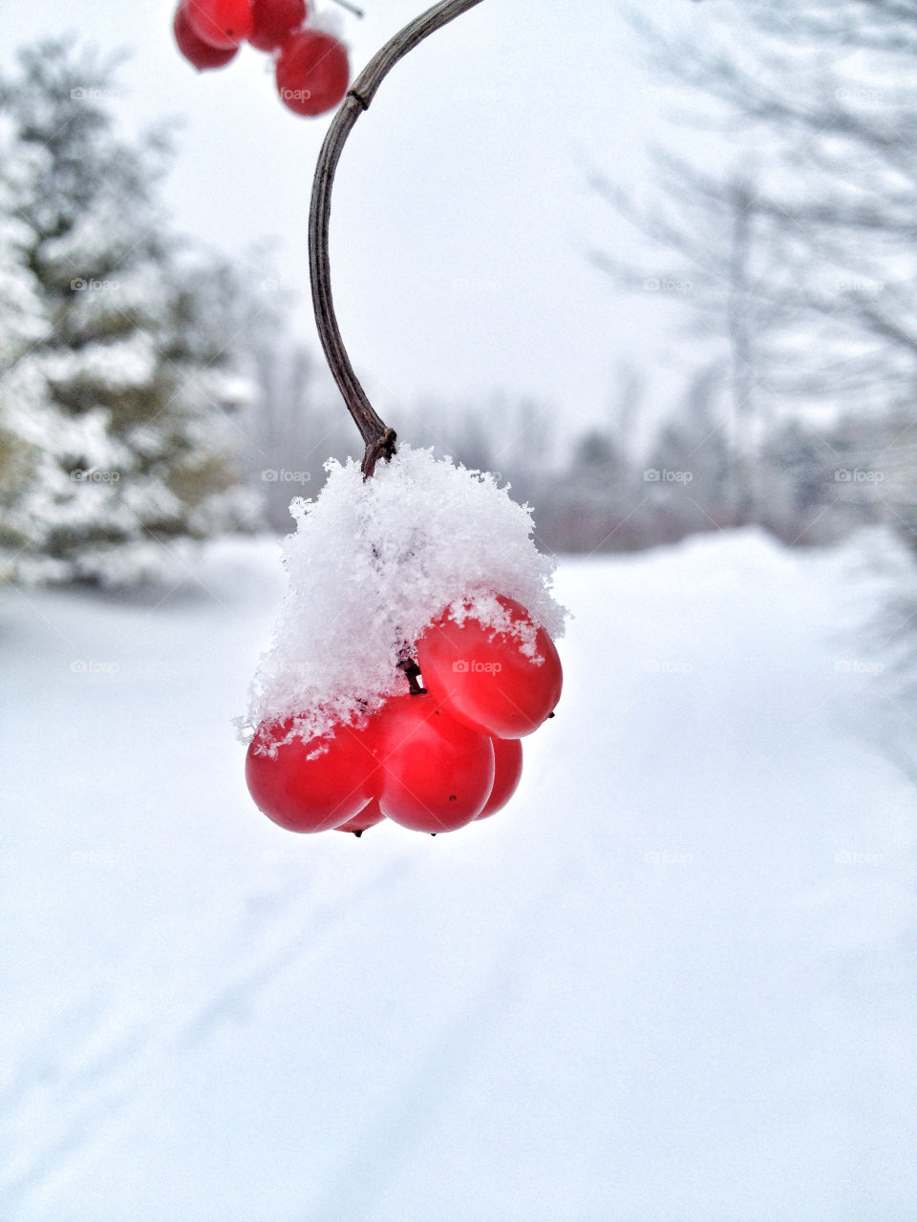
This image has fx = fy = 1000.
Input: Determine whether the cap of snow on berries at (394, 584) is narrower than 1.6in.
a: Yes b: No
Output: a
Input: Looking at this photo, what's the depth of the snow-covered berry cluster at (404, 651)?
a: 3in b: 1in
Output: a
